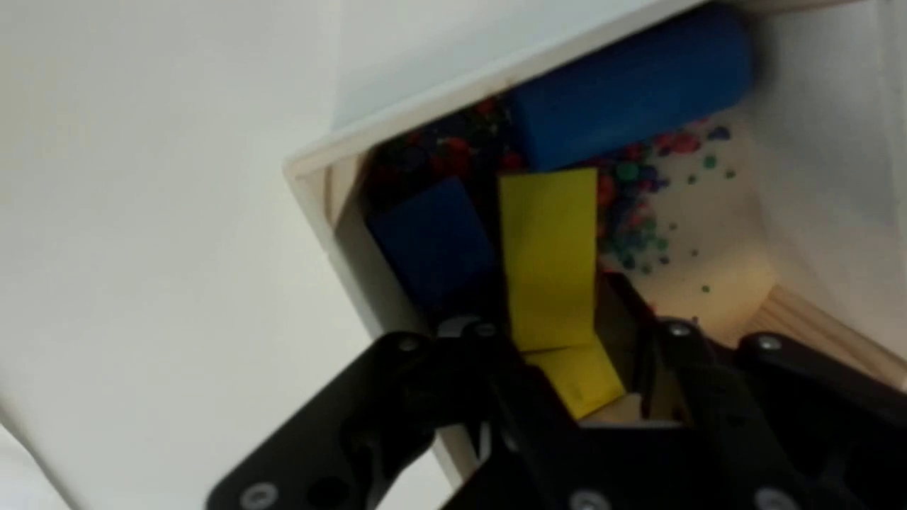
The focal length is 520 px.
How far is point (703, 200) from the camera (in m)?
0.177
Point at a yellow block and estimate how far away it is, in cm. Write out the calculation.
Position in the image: (546, 199)
Opposite edges: (504, 261), (595, 258)
Apparent size = √((595 - 504)² + (261 - 258)²) = 91 px
Real size ≈ 2.8 cm
Distance from the camera = focal length · real size / apparent size = 520 · 2.8 / 91 = 16.0 cm
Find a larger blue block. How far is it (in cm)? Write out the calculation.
Position in the image: (672, 75)
Opposite edges: (520, 136), (748, 44)
Apparent size = √((748 - 520)² + (136 - 44)²) = 246 px
Real size ≈ 6.2 cm
Distance from the camera = focal length · real size / apparent size = 520 · 6.2 / 246 = 13.1 cm
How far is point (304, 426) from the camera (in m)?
0.092
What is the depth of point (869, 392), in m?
0.101
